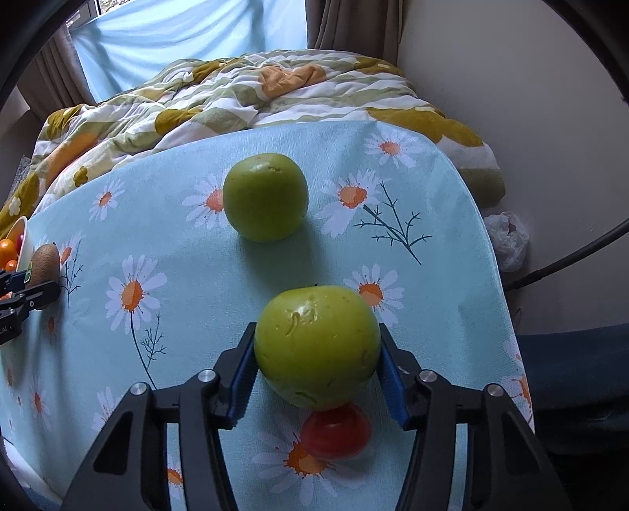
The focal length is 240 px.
<question>How far does the surface at [263, 225] lie from the point of view of this shot?
1. 74 mm 2. 128 mm</question>
<answer>2</answer>
<question>What's the camera's distance to the red tomato @ [336, 432]?
1. 31 mm 2. 88 mm 3. 52 mm</question>
<answer>2</answer>
<question>camera to the surface at [328, 381] distance pls
1. 44 mm 2. 150 mm 3. 81 mm</question>
<answer>3</answer>
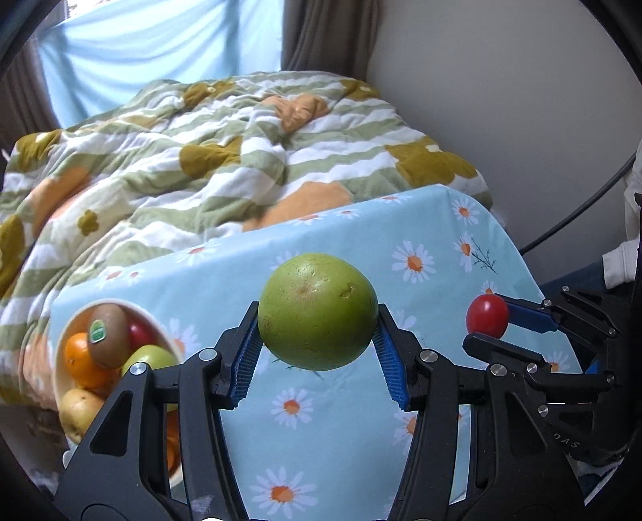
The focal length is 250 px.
<question>How far does the green fruit @ [317, 311] lie from the point of view of this shot?
1. 169 mm 2. 86 mm 3. 333 mm 4. 44 mm</question>
<answer>2</answer>
<question>What's the camera's distance to the crowded bowl @ [139, 332]?
1. 1034 mm 2. 176 mm 3. 318 mm 4. 573 mm</question>
<answer>2</answer>
<question>camera to the surface at [369, 209] distance pls
1. 186 mm 2. 584 mm 3. 105 mm 4. 329 mm</question>
<answer>4</answer>
